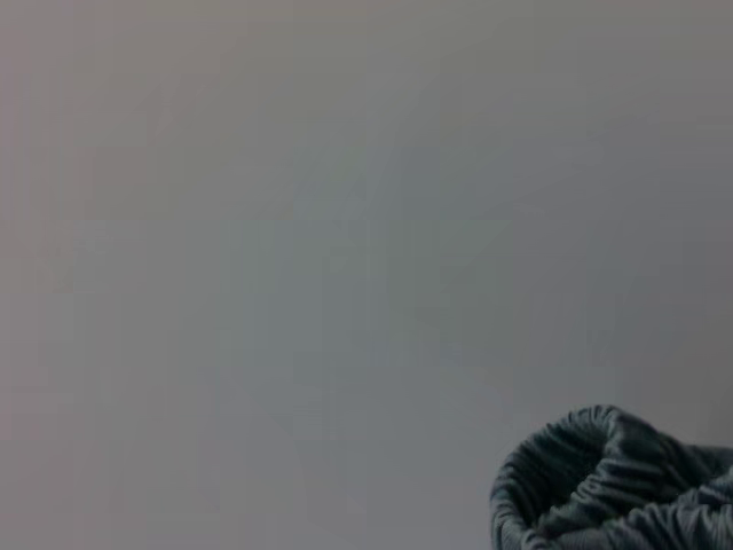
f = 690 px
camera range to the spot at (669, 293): 295 mm
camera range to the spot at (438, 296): 319 mm
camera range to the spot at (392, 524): 409 mm
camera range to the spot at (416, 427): 373 mm
